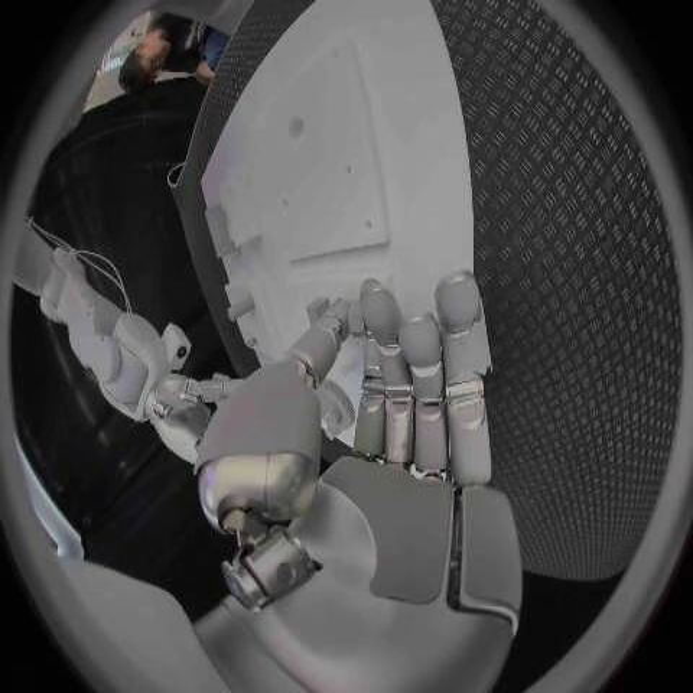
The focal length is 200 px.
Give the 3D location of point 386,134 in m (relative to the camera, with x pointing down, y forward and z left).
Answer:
(-0.097, 0.086, -0.020)

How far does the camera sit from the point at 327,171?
110 mm

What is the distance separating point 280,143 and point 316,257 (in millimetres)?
85

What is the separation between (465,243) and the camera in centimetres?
8.9

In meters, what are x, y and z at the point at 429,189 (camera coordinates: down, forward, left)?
(-0.068, 0.088, -0.042)

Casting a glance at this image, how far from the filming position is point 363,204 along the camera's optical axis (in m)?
0.107

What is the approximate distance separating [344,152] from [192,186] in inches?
16.51

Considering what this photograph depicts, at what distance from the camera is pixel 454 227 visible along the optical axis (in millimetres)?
90

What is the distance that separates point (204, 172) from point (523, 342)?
45.5 cm

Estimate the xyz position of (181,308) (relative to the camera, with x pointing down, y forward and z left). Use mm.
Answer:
(-175, 807, 889)

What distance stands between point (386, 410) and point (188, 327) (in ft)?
3.811

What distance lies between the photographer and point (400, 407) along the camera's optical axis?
0.104 metres

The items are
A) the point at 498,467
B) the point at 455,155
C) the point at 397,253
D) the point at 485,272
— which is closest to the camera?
the point at 455,155

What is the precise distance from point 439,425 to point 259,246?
22.7 centimetres

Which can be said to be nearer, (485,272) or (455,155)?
(455,155)

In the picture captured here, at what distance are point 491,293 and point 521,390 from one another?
2.34 inches

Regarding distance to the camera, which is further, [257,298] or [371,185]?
[257,298]

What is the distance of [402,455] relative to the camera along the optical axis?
99 mm

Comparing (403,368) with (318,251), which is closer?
(403,368)

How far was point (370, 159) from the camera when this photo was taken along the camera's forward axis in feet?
0.301

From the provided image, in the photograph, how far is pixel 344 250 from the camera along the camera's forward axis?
140 millimetres

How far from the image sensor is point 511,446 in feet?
0.402

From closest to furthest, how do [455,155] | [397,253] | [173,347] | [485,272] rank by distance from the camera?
[455,155]
[485,272]
[397,253]
[173,347]
